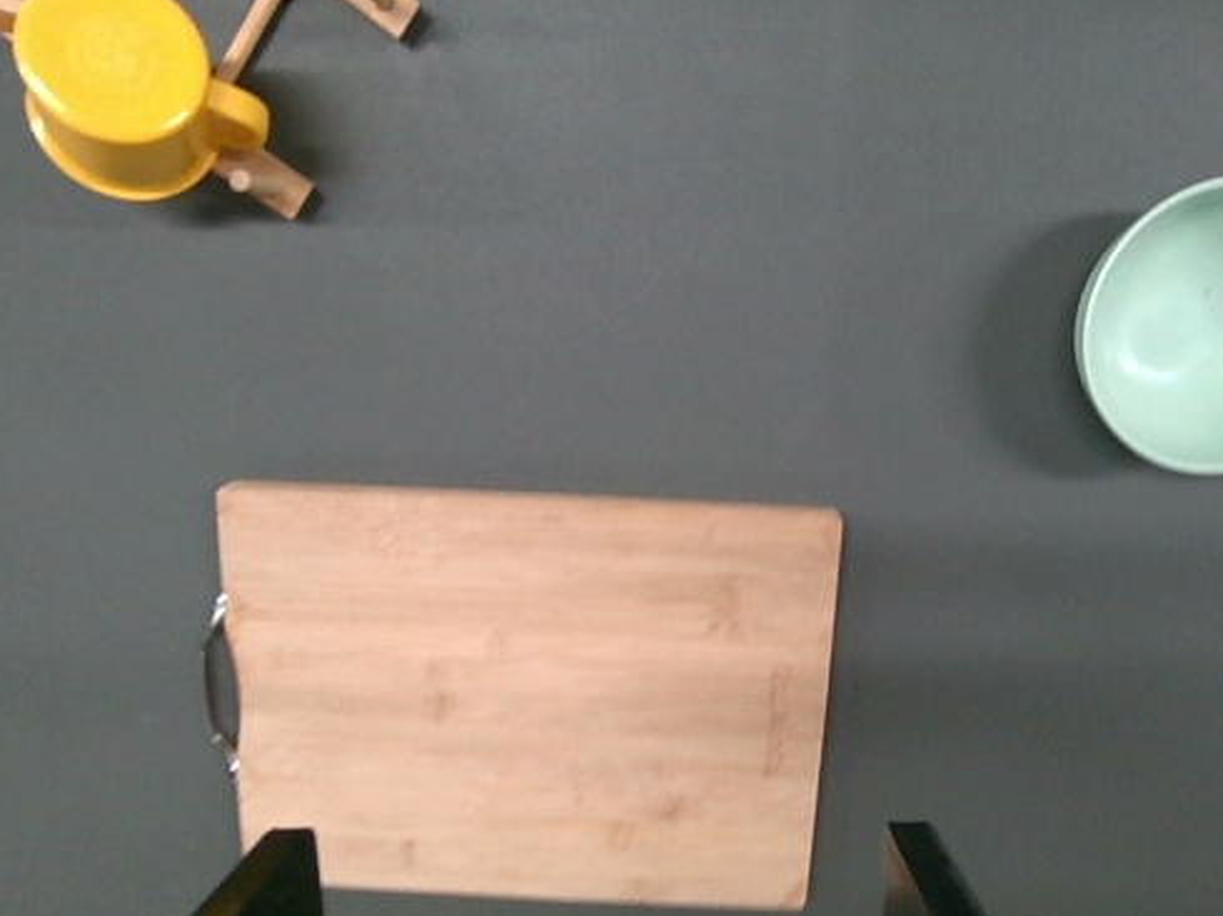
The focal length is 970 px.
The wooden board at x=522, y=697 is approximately 12.8 inches in width.
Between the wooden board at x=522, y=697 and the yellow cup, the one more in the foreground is the yellow cup.
